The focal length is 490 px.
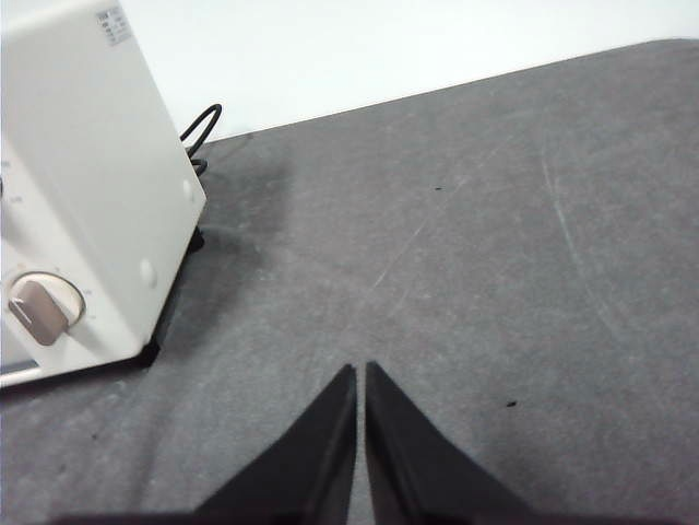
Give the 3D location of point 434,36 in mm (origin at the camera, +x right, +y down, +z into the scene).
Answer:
(97, -287, 633)

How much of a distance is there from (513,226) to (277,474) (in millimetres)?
327

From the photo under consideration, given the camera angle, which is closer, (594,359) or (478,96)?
(594,359)

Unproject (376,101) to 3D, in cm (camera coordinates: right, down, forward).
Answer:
(2.5, -21.9, 67.6)

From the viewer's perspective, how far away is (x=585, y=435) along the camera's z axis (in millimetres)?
223

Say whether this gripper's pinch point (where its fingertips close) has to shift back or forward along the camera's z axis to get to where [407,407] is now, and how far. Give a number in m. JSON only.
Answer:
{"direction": "back", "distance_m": 0.027}

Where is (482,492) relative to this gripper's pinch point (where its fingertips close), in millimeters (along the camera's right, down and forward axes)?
(16, 3, -53)

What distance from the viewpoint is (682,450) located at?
20.9cm

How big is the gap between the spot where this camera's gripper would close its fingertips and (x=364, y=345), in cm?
17.8

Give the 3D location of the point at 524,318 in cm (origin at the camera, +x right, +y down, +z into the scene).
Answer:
(9.8, 3.4, 29.0)

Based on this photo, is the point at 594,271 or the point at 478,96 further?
the point at 478,96

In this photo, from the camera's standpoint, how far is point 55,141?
252mm

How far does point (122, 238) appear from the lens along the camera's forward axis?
29.6 cm

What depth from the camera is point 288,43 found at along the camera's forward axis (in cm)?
62.8

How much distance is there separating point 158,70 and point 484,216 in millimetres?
483

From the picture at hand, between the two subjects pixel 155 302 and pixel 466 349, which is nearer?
pixel 466 349

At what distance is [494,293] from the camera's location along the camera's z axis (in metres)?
0.314

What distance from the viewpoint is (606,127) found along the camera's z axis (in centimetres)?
47.1

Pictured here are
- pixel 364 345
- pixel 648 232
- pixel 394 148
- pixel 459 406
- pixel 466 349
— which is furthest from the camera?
pixel 394 148

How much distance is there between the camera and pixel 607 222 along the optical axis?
34.8 cm

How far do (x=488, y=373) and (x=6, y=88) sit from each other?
10.66 inches

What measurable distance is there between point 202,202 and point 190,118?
10.99 inches

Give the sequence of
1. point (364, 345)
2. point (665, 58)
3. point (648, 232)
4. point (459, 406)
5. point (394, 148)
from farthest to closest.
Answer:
point (665, 58)
point (394, 148)
point (648, 232)
point (364, 345)
point (459, 406)

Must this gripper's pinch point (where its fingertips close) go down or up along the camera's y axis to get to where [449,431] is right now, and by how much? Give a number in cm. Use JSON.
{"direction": "down", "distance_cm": 5.3}

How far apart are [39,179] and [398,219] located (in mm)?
258

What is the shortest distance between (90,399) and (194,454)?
97 mm

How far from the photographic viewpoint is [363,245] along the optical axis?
394 mm
